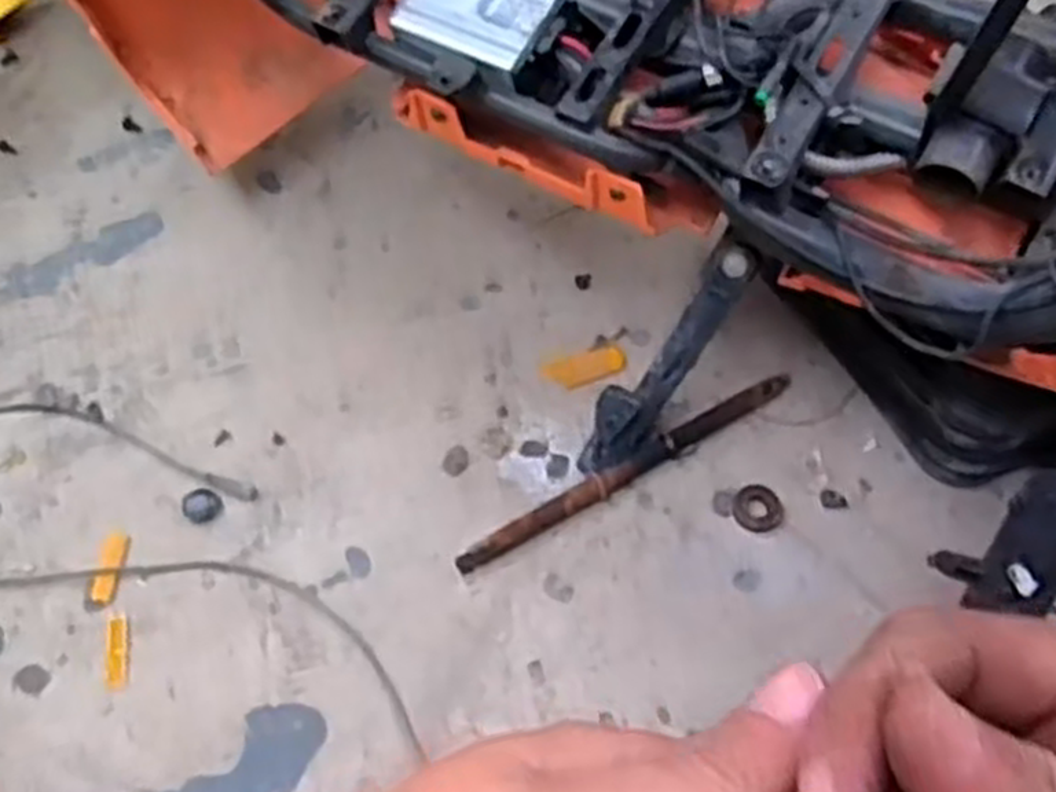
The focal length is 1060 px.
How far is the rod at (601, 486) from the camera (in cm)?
74.9
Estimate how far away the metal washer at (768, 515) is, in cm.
74.4
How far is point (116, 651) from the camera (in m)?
0.671
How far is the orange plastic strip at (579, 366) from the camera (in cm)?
79.7
